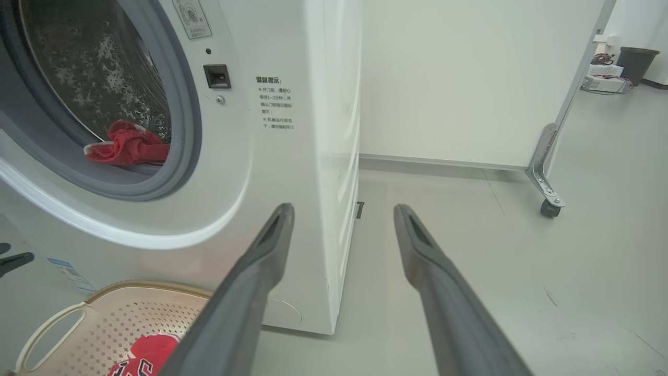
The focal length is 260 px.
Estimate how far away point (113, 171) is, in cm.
36.1
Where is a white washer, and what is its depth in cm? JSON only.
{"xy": [144, 221], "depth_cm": 36.9}
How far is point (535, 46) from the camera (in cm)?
61.9
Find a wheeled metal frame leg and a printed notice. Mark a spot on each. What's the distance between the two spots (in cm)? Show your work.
Wheeled metal frame leg: pixel (553, 204), depth ≈ 70.7 cm
Printed notice: pixel (274, 93), depth ≈ 21.1 cm
Offset across the image ≈ 68.1 cm
Depth offset = 70.7 - 21.1 = 49.6 cm
Straight-line distance = √(offset across the image² + depth offset²) = √(68.1² + 49.6²) = 84.2 cm
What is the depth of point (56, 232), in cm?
40.0
